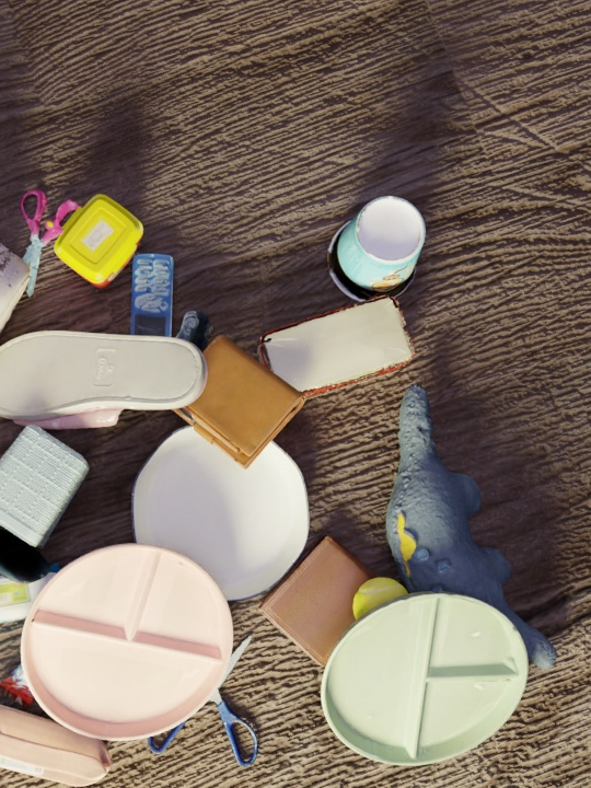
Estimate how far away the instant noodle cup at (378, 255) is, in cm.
116.1
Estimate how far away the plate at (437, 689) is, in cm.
109.6
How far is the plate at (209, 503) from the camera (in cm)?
115.3
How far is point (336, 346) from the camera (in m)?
1.13
